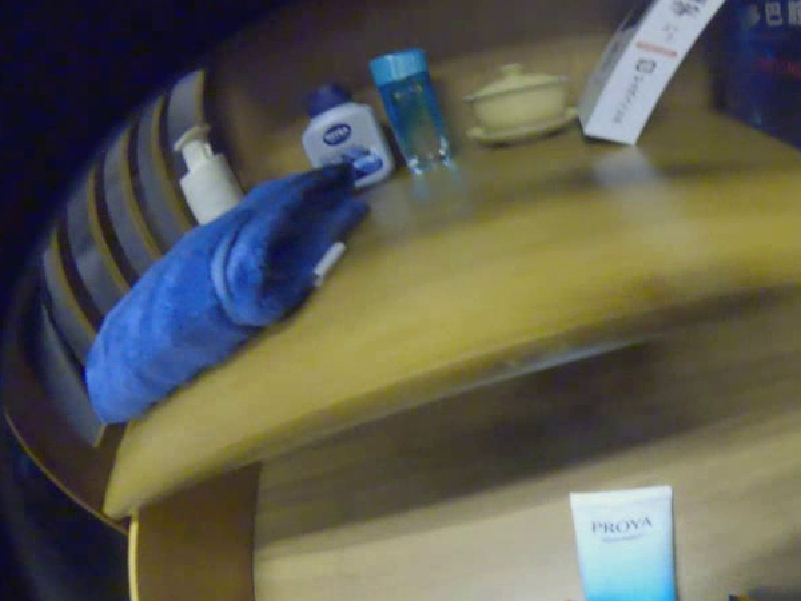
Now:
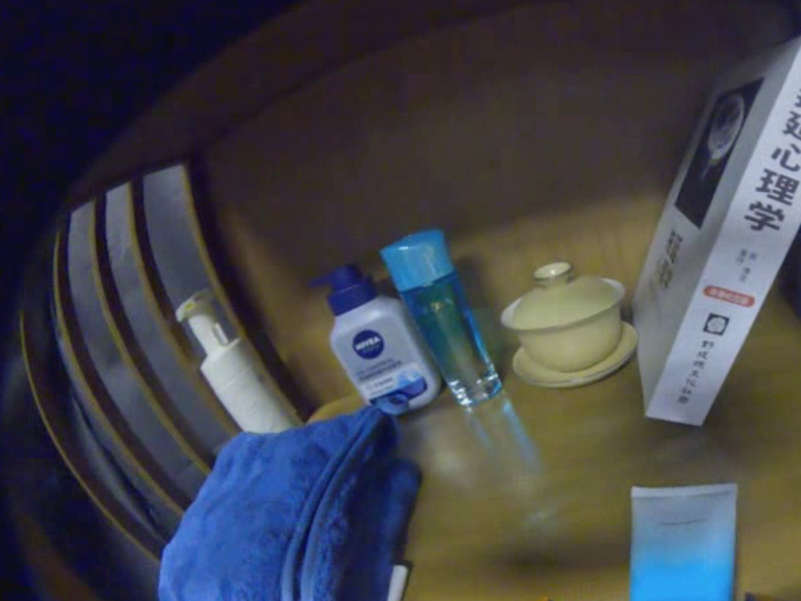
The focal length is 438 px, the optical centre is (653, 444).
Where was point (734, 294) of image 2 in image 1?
[661, 48]
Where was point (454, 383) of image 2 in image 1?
[409, 159]
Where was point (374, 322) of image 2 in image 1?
[346, 117]
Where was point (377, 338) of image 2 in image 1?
[345, 129]
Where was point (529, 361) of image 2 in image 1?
[479, 133]
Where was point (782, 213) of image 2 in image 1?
[698, 8]
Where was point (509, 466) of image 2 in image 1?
[453, 189]
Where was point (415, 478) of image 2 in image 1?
[365, 213]
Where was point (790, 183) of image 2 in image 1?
out of view
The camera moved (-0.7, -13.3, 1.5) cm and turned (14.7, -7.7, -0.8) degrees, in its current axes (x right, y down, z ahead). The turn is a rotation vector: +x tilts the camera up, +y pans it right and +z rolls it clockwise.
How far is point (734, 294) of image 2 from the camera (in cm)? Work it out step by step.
Match in image 1: (661, 48)
Lens distortion: too large to triangulate
Depth: about 18.0 cm
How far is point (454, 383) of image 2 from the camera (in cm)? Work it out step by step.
Match in image 1: (409, 159)
Lens distortion: too large to triangulate
Depth: about 27.9 cm
